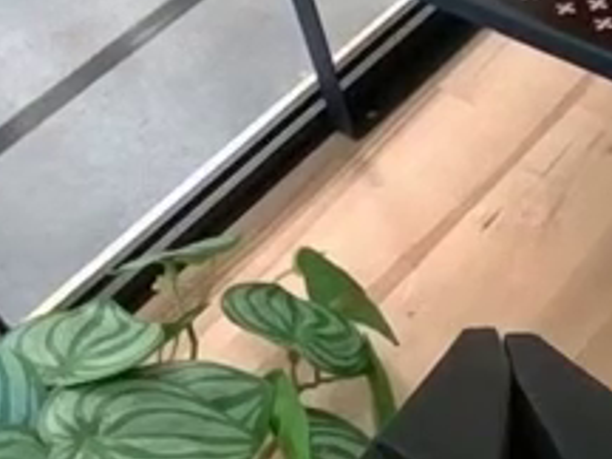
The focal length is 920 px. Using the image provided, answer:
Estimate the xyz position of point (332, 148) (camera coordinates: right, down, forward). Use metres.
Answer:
(0.016, -0.043, 0.490)

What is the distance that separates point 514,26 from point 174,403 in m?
0.17

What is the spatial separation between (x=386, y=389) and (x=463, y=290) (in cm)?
7.9

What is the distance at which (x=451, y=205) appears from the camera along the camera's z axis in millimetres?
445

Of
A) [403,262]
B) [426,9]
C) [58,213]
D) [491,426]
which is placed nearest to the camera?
[491,426]

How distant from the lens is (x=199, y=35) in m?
2.06

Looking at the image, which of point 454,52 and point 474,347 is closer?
point 474,347

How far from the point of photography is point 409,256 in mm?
433

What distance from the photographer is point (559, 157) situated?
44.7cm

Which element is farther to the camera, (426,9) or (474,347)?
(426,9)

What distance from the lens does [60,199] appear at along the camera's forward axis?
1818 mm

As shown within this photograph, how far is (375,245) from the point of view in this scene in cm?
44.2

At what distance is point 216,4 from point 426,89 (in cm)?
169.4

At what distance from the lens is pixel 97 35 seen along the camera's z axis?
7.052ft

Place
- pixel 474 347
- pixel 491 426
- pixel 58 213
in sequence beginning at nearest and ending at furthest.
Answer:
pixel 491 426, pixel 474 347, pixel 58 213

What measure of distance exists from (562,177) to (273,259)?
0.481ft

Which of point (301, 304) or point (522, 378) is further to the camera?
point (301, 304)

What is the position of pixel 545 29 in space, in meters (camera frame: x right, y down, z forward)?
(0.083, -0.069, 0.310)

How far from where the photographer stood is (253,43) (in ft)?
6.51

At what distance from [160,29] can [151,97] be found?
0.765 feet

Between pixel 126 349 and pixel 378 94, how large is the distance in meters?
0.26

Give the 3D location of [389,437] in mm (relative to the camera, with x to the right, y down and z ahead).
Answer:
(7, 17, 77)

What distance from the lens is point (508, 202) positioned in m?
0.44
